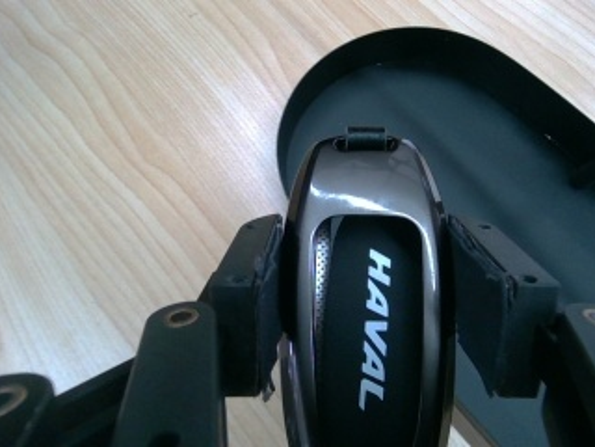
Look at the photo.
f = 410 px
Of the two, point (207,21) and point (10,285), which is closest to the camera?
point (10,285)

Is point (233,345) nearer the camera than point (13,161), or is it the reverse?
point (233,345)

In three-dimensional space, how far apart are point (13,161) and point (10,285) (centimeters)?
8.1

Who is nearer to the camera, point (588,183) or point (402,429)?
point (402,429)

distance from camera to point (136,326) (centimeters)?
22.9

What is the direct line distance between point (402,429) and point (207,21) (centimeters)?
29.0

Distance of point (233,345) relative to point (588,183) (centimeters)?
22.8

